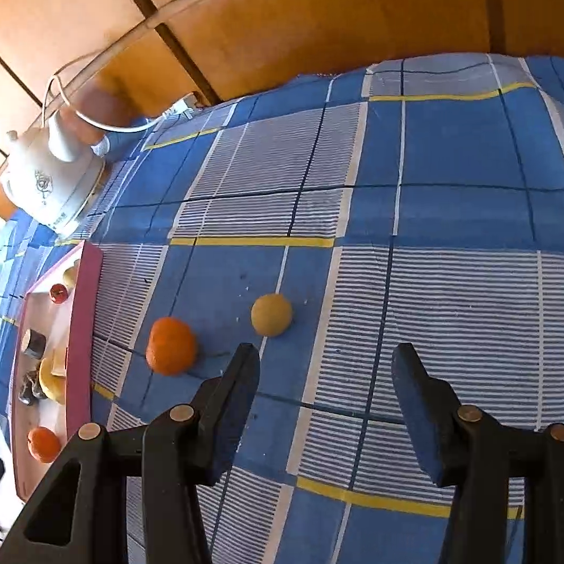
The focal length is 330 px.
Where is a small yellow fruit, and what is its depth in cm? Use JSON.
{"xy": [271, 315], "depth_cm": 19.3}
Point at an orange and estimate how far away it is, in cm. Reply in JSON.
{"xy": [171, 348], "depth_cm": 19.3}
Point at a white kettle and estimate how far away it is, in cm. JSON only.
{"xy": [54, 174], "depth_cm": 33.2}
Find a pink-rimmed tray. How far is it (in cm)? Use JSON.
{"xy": [74, 329], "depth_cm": 23.9}
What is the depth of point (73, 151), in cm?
34.7
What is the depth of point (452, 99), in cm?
24.8
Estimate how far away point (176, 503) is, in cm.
4.4
